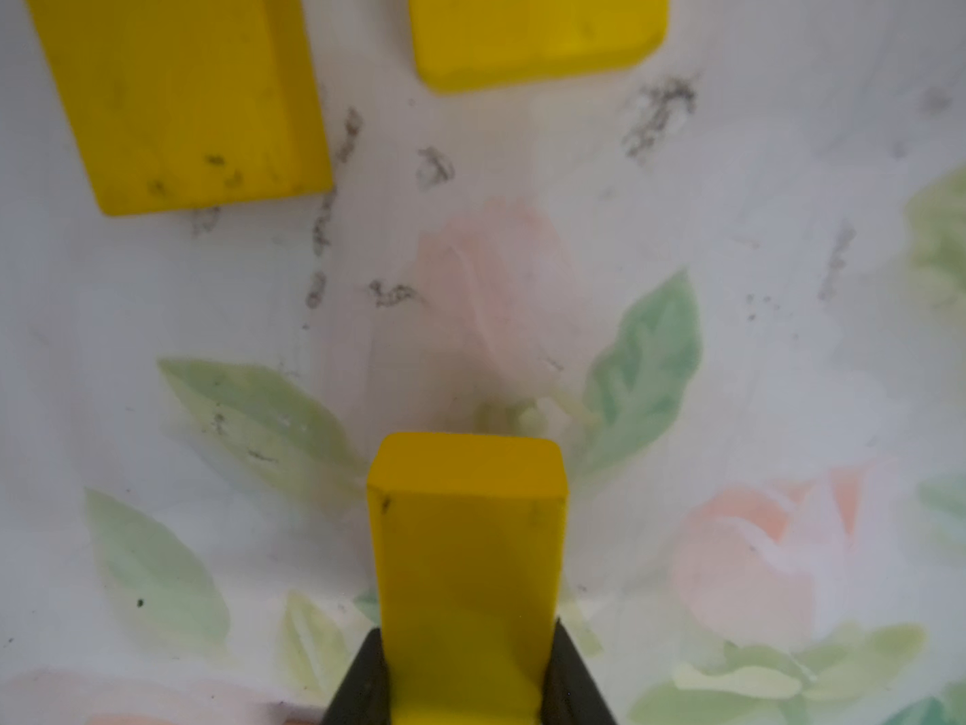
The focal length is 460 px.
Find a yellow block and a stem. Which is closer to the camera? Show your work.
Yellow block: pixel (187, 86), depth ~ 5.7 cm
Stem: pixel (794, 712), depth ~ 11.2 cm
Compare the depths: 5.7 < 11.2
Closer to the camera: yellow block
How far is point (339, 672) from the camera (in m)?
0.12
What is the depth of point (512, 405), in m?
0.09
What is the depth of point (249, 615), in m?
0.11
